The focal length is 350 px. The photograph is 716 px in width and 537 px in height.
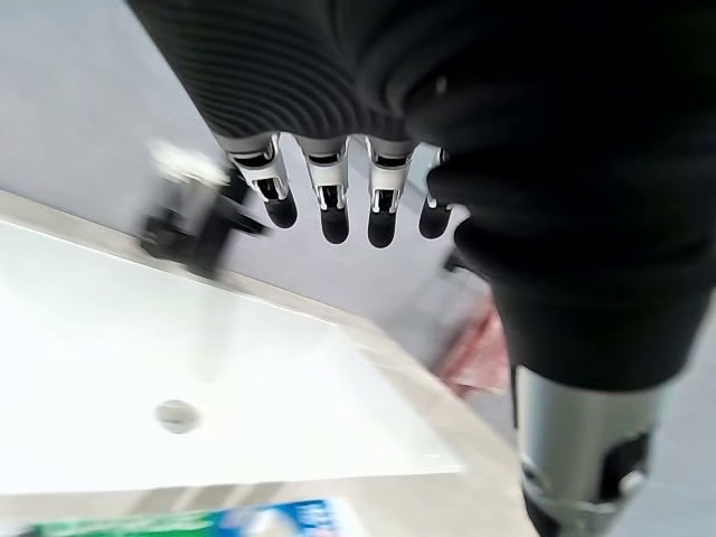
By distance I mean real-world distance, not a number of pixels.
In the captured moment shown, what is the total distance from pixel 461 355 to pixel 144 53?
2.825ft

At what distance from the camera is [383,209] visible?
0.600ft

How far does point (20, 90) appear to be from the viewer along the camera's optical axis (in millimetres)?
381

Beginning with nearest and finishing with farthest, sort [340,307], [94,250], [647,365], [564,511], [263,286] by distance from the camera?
1. [647,365]
2. [564,511]
3. [94,250]
4. [263,286]
5. [340,307]

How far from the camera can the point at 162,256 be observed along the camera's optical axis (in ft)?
1.52

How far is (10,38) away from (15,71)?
3.2 cm

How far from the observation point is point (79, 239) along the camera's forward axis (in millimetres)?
397

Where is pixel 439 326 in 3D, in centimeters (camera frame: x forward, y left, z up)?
(90.7, -18.9, -9.1)

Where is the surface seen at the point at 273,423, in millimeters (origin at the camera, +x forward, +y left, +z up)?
(444, 117, -167)

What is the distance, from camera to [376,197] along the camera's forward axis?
0.17 m

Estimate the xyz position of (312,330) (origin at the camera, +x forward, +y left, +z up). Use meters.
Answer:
(0.575, 0.088, -0.065)

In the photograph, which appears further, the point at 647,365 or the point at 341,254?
the point at 341,254

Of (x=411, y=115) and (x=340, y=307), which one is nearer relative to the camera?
(x=411, y=115)

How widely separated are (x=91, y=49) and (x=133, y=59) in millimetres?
42

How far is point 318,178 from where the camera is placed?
0.512 feet

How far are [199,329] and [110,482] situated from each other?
0.725 ft

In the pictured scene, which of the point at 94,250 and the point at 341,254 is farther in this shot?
the point at 341,254

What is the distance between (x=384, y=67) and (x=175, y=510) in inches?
8.41

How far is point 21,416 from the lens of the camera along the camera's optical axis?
0.25 m

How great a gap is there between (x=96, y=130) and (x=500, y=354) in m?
0.98

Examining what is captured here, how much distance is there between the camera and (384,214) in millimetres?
187

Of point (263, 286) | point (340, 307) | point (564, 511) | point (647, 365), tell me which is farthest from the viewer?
point (340, 307)

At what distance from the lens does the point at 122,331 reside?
419 mm
